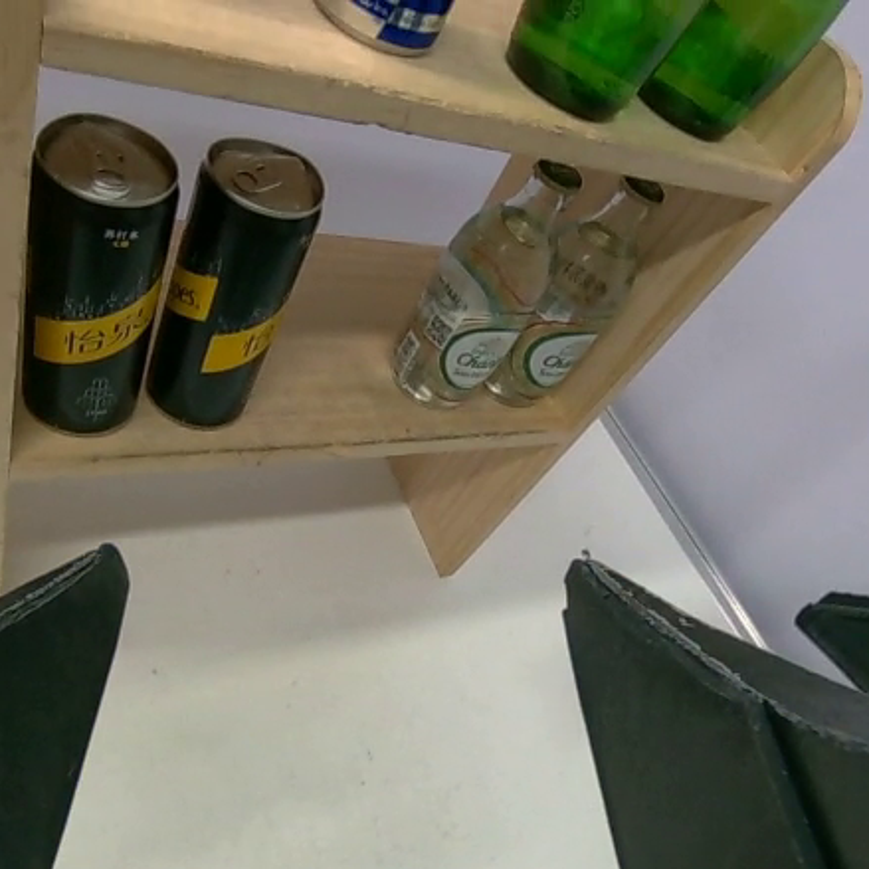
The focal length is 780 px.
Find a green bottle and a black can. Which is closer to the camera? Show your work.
Green bottle: at (739, 50), depth ≈ 35.1 cm
Black can: at (105, 179), depth ≈ 29.1 cm
Comparison: 29.1 < 35.1
Closer: black can
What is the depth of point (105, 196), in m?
0.29
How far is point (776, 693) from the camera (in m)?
0.08
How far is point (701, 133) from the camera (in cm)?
38.2
